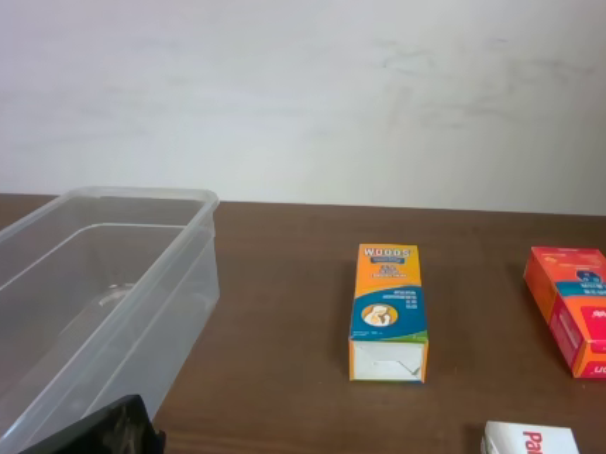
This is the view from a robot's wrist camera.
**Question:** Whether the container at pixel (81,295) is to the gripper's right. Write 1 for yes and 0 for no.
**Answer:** 0

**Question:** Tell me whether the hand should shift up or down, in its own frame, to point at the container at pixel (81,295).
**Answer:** You'd move down.

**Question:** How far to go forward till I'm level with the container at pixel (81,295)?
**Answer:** Still 278 millimeters.

